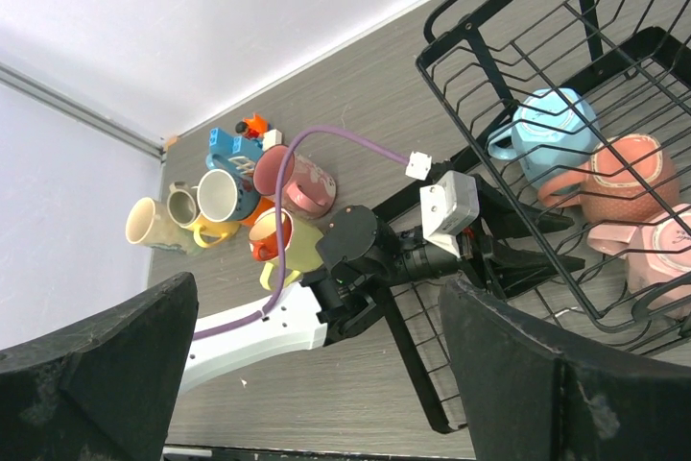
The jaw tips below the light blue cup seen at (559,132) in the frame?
Yes.
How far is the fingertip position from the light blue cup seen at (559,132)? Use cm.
The light blue cup seen at (559,132) is 30 cm away.
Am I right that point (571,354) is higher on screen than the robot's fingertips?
No.
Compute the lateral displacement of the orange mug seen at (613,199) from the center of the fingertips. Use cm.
26 cm right or so.
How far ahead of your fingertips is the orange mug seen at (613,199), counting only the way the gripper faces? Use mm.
Looks like 176 mm.
